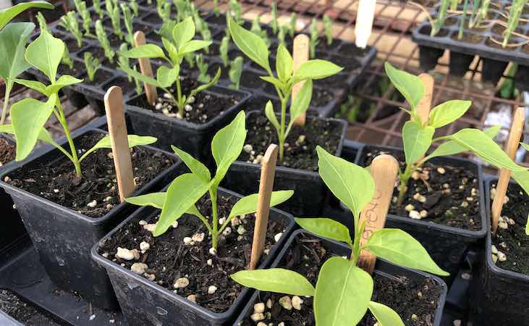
[request] Checking: how far is the seedling at (205, 185) from my camera right now (meters)? Round it.
[reply] 0.38
[request] Distance from the wooden popsicle stick marker at (263, 204) to the seedling at (205, 185) (meters)? Round it.
[reply] 0.03
